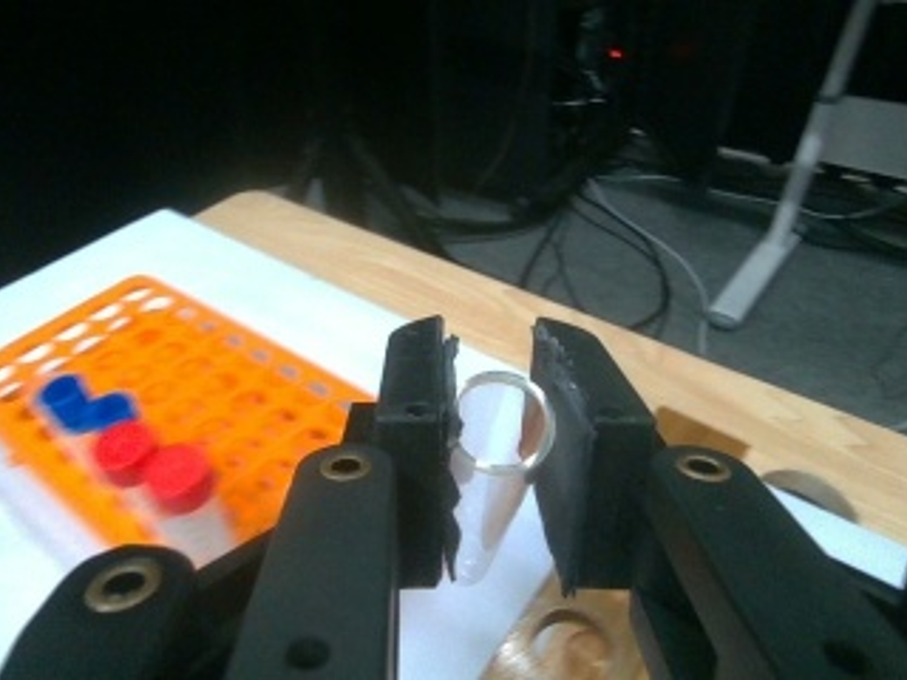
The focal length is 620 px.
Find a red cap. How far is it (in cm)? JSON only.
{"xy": [179, 477], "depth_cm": 18.6}
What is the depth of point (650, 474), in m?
0.07
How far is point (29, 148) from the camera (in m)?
1.01
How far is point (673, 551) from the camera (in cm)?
6.3
